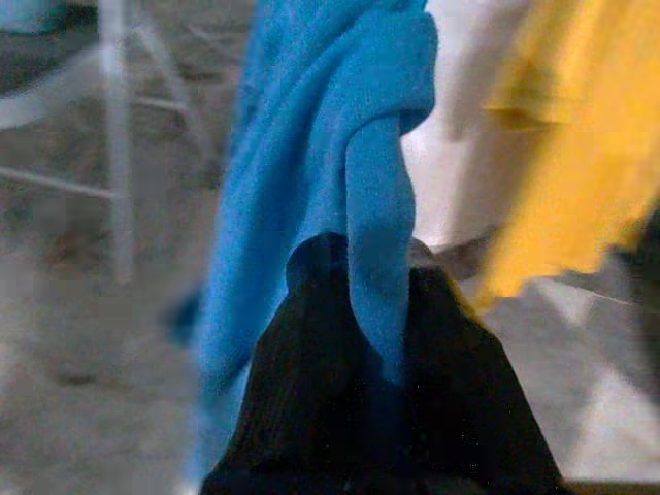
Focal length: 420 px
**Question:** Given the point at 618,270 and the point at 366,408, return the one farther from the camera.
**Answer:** the point at 618,270

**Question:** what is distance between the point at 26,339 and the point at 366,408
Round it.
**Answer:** 96 cm

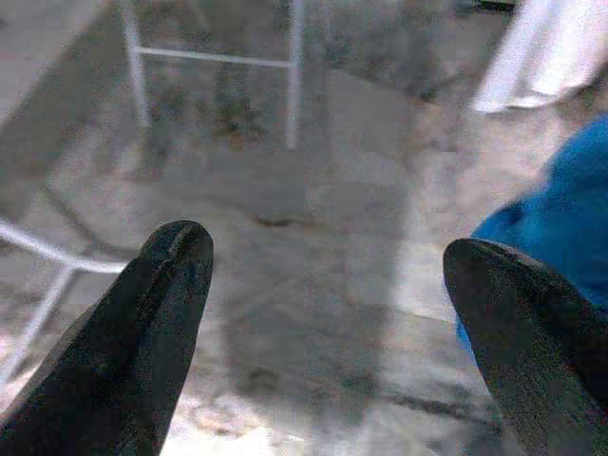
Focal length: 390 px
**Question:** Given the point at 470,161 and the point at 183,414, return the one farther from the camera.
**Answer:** the point at 470,161

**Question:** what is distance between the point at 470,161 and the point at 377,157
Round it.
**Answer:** 20 cm

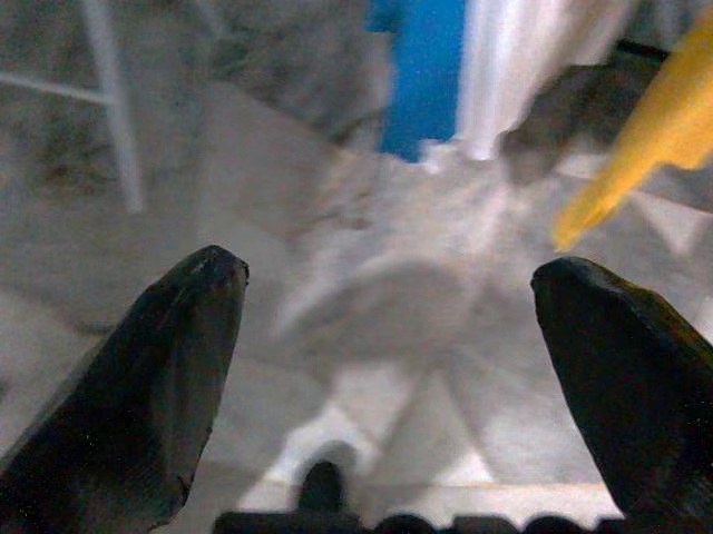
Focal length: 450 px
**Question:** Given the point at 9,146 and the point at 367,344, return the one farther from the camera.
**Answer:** the point at 9,146

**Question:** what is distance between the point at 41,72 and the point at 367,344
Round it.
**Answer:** 80 cm

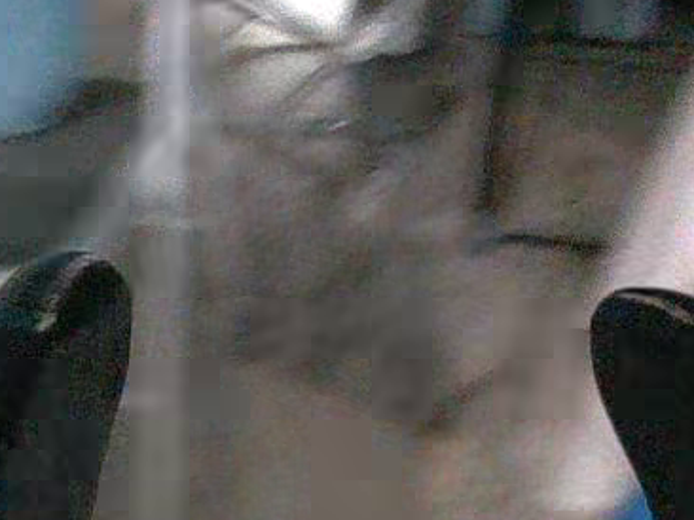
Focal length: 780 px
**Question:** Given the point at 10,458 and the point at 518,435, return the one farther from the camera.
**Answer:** the point at 518,435

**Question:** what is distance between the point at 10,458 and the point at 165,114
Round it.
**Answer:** 75 cm

